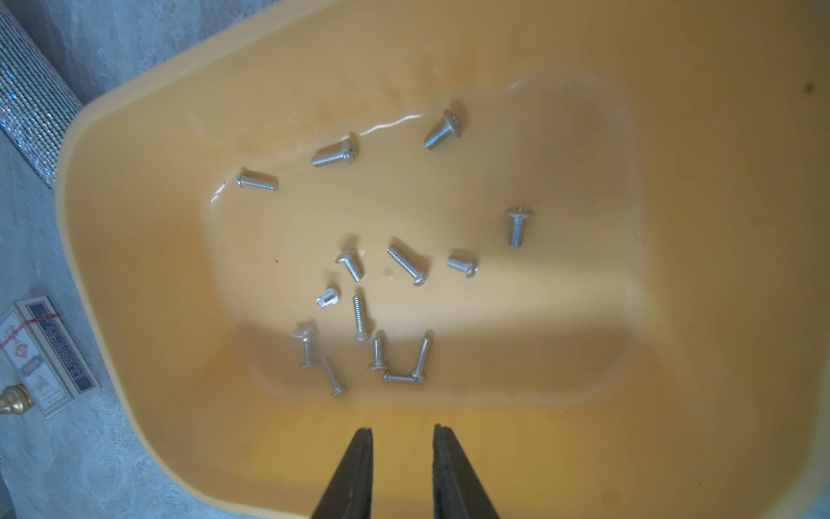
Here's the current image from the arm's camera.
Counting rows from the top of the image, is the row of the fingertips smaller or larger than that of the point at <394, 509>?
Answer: Smaller.
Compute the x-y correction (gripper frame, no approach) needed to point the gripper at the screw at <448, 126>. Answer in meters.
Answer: Right 0.019 meters, up 0.085 meters.
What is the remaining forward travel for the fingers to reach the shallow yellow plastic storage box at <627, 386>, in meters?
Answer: ~0.036 meters.
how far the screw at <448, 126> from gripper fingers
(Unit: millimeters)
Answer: ~118 millimeters.
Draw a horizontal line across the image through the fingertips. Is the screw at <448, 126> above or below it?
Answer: Above.
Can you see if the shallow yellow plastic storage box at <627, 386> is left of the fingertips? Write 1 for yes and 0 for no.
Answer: 0
